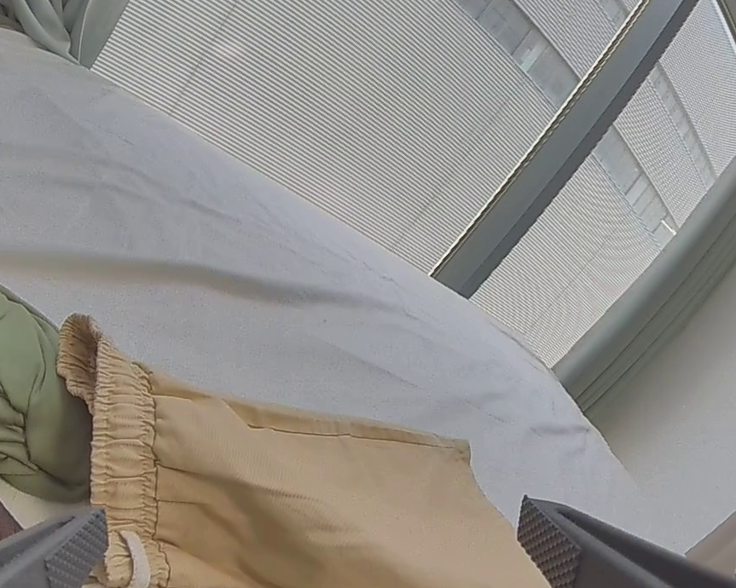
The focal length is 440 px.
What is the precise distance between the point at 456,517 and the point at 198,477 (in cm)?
18.3

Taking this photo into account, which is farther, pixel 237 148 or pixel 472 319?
pixel 472 319

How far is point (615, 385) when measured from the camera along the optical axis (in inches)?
75.07

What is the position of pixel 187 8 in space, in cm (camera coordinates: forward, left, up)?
(92.1, 43.1, 71.9)

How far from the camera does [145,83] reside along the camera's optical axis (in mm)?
980

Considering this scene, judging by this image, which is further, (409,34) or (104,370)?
(409,34)

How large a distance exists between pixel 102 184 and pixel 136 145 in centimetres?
21.9

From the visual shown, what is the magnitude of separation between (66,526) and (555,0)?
162.2 centimetres

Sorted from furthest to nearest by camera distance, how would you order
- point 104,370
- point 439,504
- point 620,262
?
point 620,262
point 439,504
point 104,370

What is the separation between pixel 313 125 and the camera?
3.922ft

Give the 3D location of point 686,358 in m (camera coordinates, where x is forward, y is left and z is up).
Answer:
(1.784, -1.439, -0.286)

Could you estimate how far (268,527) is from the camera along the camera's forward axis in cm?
19.1

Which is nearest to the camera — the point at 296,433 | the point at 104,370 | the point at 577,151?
the point at 104,370

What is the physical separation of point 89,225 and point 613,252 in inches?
71.30

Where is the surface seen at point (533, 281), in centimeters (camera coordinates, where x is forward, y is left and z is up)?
(162.3, -61.7, 4.5)

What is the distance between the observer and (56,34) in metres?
0.720

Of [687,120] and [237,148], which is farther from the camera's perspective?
[687,120]

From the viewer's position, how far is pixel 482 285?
152.5 cm

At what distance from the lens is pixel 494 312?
1.633 meters

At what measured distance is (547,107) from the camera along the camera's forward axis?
4.555 feet

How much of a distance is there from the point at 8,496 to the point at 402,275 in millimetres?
1027

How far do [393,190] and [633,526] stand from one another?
3.606 ft

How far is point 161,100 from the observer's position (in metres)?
1.016
